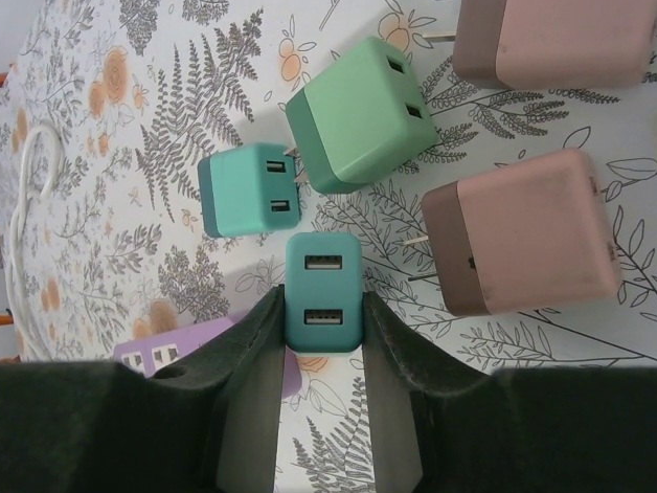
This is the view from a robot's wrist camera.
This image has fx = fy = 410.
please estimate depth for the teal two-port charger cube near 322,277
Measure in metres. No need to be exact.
About 0.13 m from the camera.
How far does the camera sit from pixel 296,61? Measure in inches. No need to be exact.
Somewhere near 8 in.
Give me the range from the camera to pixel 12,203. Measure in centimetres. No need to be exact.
Somewhere near 56 cm.
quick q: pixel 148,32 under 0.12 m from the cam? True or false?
False.
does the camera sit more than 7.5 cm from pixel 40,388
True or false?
False.
